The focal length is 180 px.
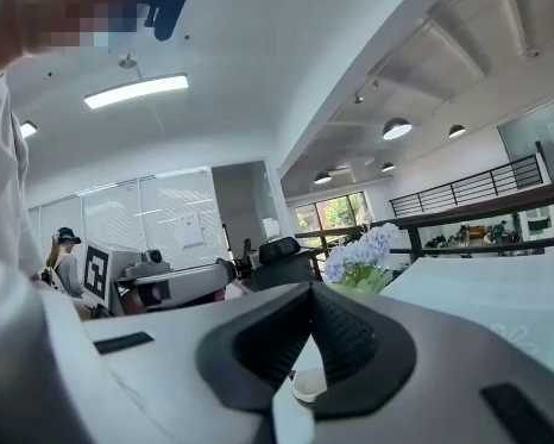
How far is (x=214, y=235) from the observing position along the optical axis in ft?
7.685

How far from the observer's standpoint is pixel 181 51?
1.184 m

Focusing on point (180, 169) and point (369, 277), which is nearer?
point (369, 277)

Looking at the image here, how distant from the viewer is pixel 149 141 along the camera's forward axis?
207.8 centimetres

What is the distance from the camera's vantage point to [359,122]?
276.9cm

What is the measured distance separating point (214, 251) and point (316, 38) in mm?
2543

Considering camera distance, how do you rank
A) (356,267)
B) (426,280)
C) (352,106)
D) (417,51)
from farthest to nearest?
(352,106)
(417,51)
(426,280)
(356,267)

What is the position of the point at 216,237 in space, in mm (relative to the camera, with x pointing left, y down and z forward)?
(779, 209, 2352)

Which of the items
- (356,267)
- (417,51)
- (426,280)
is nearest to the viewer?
(356,267)

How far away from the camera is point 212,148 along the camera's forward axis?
231.5 cm

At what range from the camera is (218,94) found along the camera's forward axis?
6.090ft

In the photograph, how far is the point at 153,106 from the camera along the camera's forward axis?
5.859 feet

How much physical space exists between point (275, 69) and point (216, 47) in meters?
0.673

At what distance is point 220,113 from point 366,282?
8.854 feet

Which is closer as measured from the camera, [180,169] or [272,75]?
[272,75]

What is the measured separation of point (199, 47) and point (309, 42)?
1047mm

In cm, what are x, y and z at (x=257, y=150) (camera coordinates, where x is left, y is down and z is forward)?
(30.7, -101.9, 247.3)

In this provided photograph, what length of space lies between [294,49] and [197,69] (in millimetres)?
1034

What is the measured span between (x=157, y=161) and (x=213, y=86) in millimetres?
1191

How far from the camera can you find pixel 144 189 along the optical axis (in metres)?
2.091

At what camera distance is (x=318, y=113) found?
133.7 centimetres

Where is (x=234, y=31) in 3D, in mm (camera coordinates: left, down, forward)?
(477, -1667, 1087)

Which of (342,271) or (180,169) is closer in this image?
(342,271)
